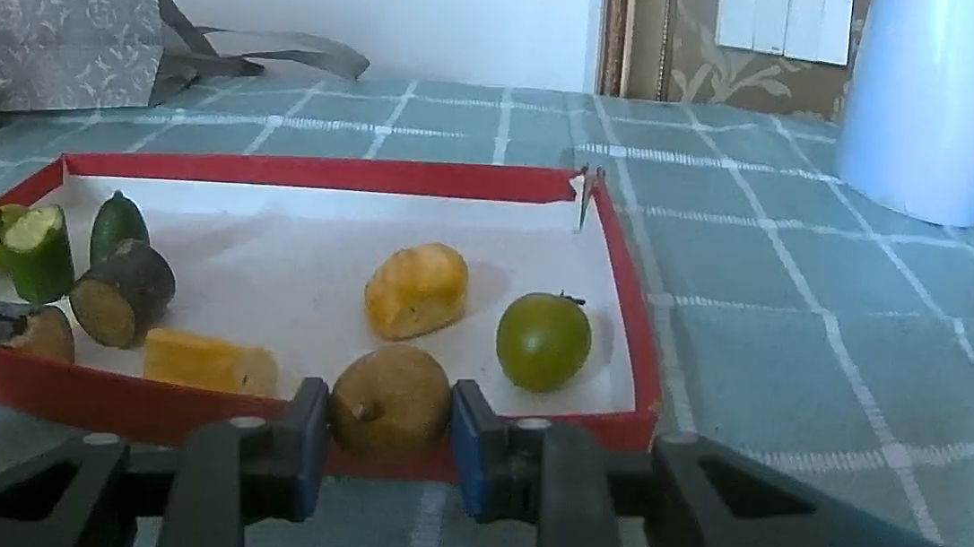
1. Assuming identical actual sizes, which would cover more pixels: the green round fruit near <544, 332> or the kettle?
the green round fruit
2. Is it wrong to say the green round fruit near <544, 332> isn't to the right of the kettle?
no
3. Towing the green round fruit near <544, 332> and the kettle away from the lens together, is the green round fruit near <544, 332> the trailing one?
yes
4. To centre the kettle in the next shot, should the wrist yaw right or left?
right
5. When the green round fruit near <544, 332> is pulled away from the brown round fruit near <390, 400>, which side of the green round fruit near <544, 332> goes first, left or right?
right
